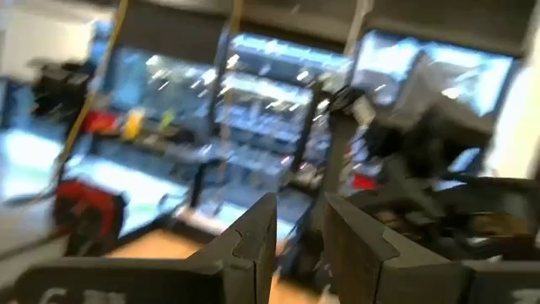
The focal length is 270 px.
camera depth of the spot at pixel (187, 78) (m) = 3.4
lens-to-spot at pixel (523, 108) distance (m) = 2.6
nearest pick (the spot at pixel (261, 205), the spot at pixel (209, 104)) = spot at pixel (261, 205)
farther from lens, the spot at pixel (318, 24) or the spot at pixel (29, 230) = spot at pixel (318, 24)
